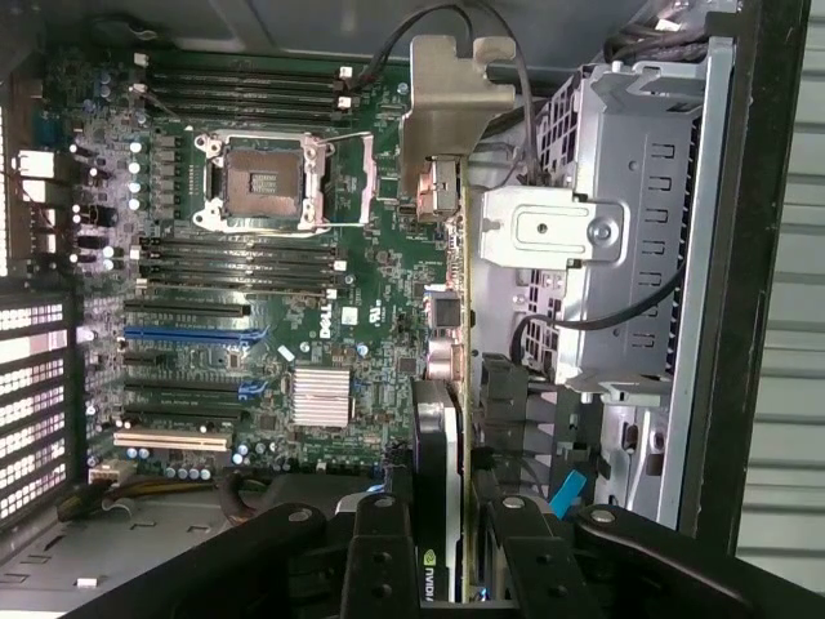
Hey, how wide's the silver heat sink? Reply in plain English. 42 mm
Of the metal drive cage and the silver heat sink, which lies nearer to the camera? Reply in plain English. The metal drive cage is nearer.
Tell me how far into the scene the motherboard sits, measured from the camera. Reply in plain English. Looks like 351 mm.
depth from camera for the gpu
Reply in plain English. Looks like 139 mm.
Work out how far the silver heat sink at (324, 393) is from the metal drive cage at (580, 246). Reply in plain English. That's roughly 211 mm.
